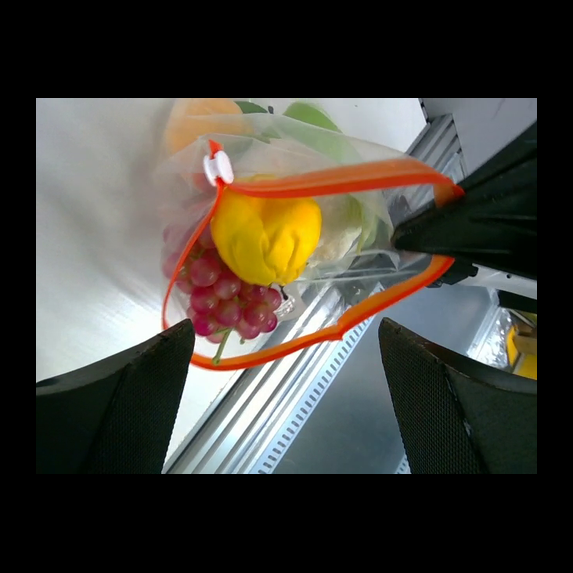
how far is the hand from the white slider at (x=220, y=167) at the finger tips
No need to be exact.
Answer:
Estimated at 8 centimetres.
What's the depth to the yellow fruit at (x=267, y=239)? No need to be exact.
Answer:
It's roughly 15 centimetres from the lens.
